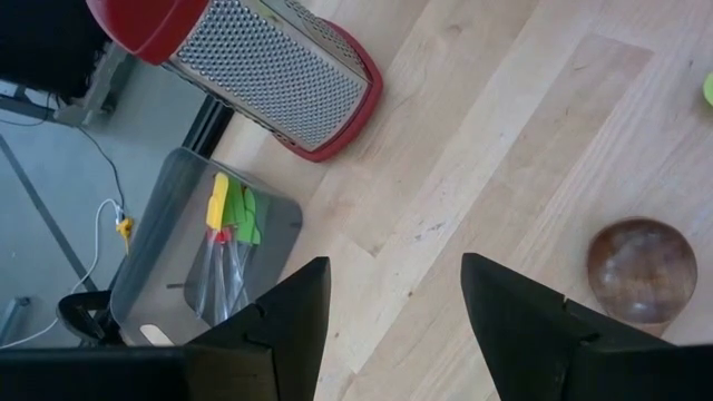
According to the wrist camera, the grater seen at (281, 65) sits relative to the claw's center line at 6 centimetres up.
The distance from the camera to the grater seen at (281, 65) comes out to 25 centimetres.
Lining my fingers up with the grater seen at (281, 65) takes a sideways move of 6 centimetres left.
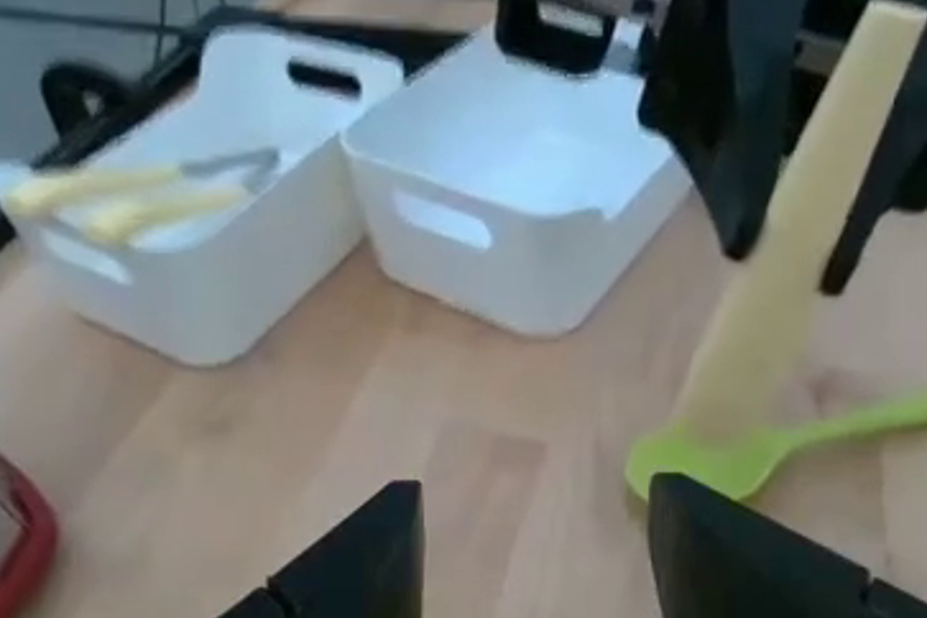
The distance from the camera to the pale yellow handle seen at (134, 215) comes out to 36 centimetres.
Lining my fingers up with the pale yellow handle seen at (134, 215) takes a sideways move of 15 centimetres left.
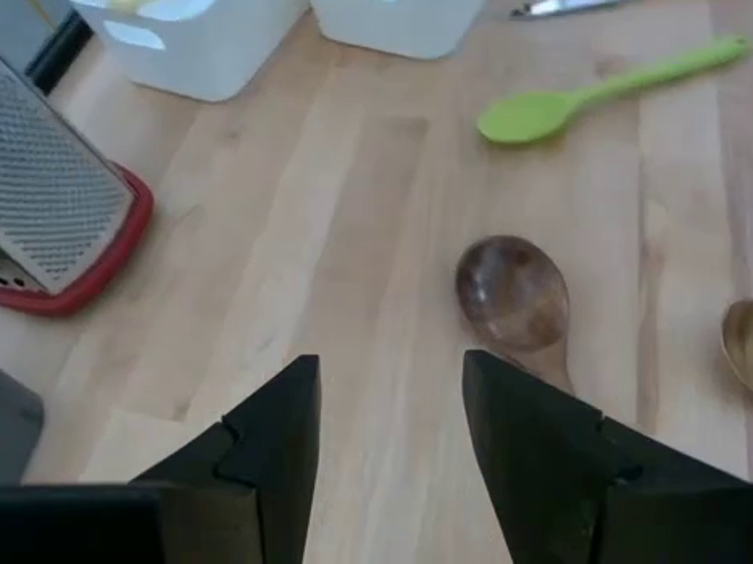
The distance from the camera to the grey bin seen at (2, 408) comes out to 28 centimetres.
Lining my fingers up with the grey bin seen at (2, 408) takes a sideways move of 19 centimetres left.
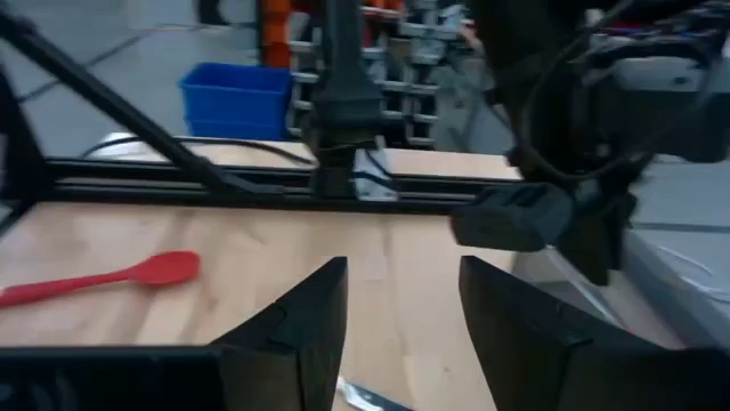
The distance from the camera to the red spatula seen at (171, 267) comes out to 37 centimetres.
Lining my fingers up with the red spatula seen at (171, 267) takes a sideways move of 21 centimetres left.
